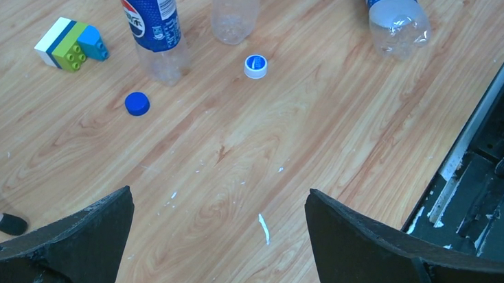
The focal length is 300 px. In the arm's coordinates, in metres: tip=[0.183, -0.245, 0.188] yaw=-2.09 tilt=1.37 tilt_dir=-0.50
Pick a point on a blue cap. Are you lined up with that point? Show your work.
Blue cap: pixel (136, 103)
Going straight down, the gripper lands at: (231, 255)
Offset right in the image ≈ -0.118 m
Offset up in the image ≈ 0.182 m
Image right, in the arm's axes = (cos(yaw), sin(yaw)) = (cos(-2.09), sin(-2.09)) = (-0.496, -0.868)
Image up, in the arm's axes = (-sin(yaw), cos(yaw)) = (0.868, -0.496)
Move = offset right × image right + offset up × image up = -0.118 × (-0.496, -0.868) + 0.182 × (0.868, -0.496) = (0.217, 0.012) m
New position = tip + move = (0.183, -0.245) + (0.217, 0.012) = (0.400, -0.233) m
Length of the move = √(0.217² + 0.012²) = 0.217 m
Lined up (within 0.02 m)? 0.217 ≥ 0.02, so no
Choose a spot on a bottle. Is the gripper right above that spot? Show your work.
Bottle: pixel (149, 7)
Going straight down, the gripper lands at: (231, 255)
Offset right in the image ≈ -0.076 m
Offset up in the image ≈ 0.214 m
Image right, in the arm's axes = (cos(yaw), sin(yaw)) = (cos(-2.09), sin(-2.09)) = (-0.496, -0.868)
Image up, in the arm's axes = (-sin(yaw), cos(yaw)) = (0.868, -0.496)
Move = offset right × image right + offset up × image up = -0.076 × (-0.496, -0.868) + 0.214 × (0.868, -0.496) = (0.223, -0.040) m
New position = tip + move = (0.183, -0.245) + (0.223, -0.040) = (0.406, -0.285) m
Length of the move = √(0.223² + (-0.040)²) = 0.227 m
Lined up (within 0.02 m)? 0.227 ≥ 0.02, so no
